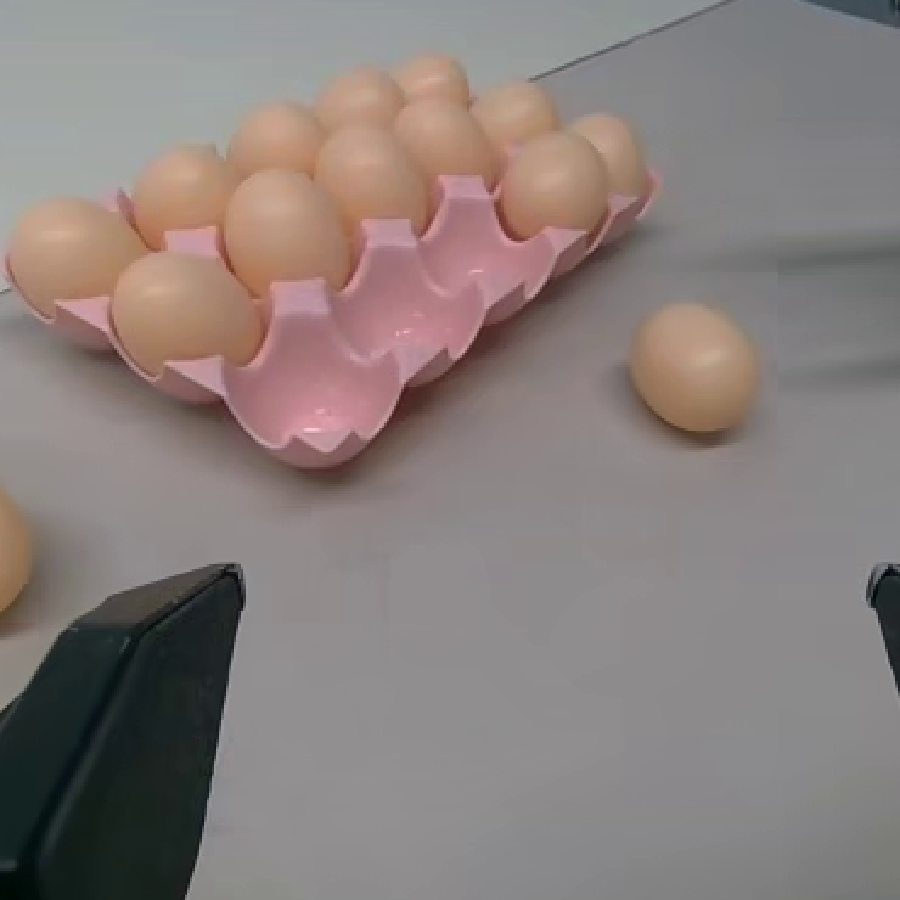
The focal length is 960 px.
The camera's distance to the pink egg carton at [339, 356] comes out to 11 inches.
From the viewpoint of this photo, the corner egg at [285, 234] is 12 inches away.
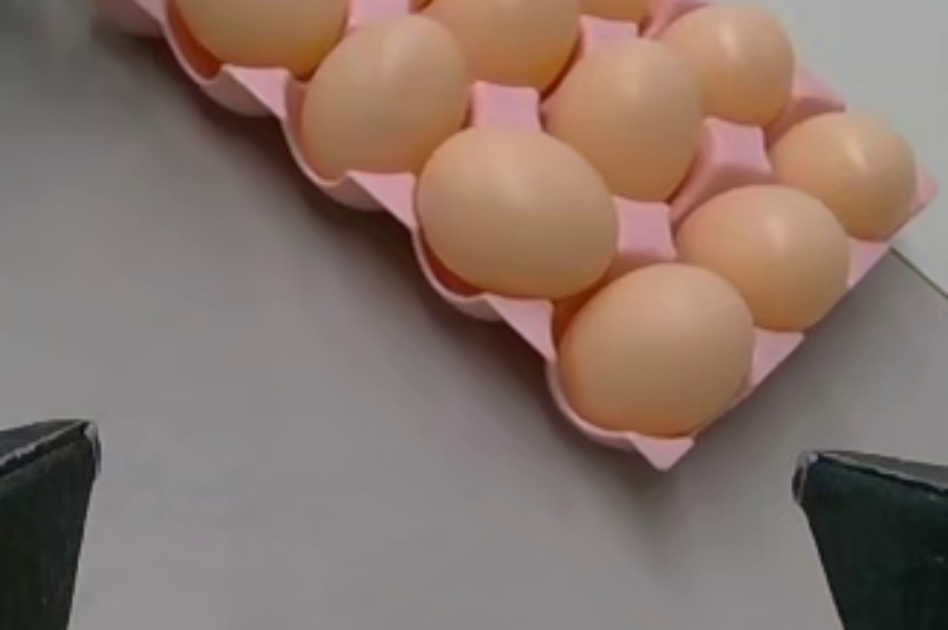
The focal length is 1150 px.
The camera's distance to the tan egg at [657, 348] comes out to 10 inches.
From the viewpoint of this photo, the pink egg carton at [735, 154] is 12 inches away.
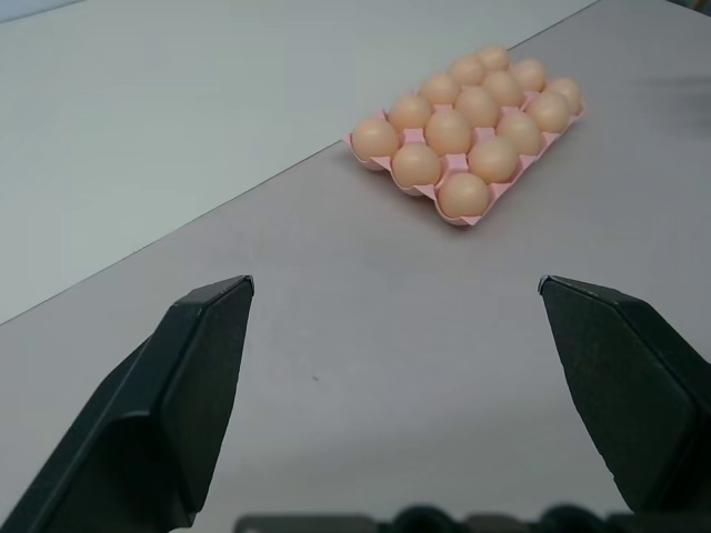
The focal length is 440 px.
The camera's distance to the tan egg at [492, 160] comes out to 14 inches.
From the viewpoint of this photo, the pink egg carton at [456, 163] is 14 inches away.
